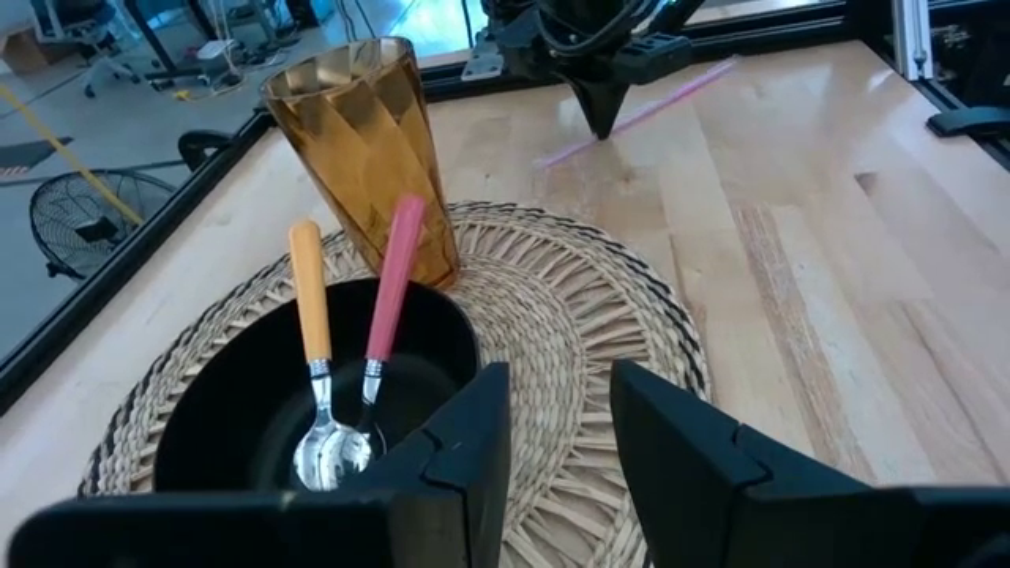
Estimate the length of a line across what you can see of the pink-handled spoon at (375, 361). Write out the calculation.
Physical size ≈ 15.3 cm
Edge pixels: (341, 477), (422, 201)
Apparent size = √((422 - 341)² + (477 - 201)²) = 288 px
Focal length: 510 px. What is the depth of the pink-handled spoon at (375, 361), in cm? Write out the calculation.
Distance = focal length · physical size / apparent size = 510 · 15.3 / 288 = 27.1 cm
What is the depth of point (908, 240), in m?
0.329
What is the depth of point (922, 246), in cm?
32.3
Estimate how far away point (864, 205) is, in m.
0.360
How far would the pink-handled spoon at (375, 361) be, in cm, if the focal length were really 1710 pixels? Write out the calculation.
Distance = focal length · physical size / apparent size = 1710 · 15.3 / 288 = 90.8 cm
